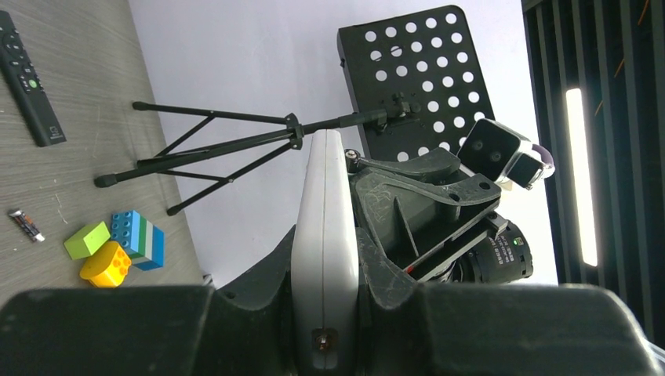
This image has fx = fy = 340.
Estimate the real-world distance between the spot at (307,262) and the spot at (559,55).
281.1 centimeters
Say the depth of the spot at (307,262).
8.5 centimeters
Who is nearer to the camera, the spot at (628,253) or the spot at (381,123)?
the spot at (381,123)
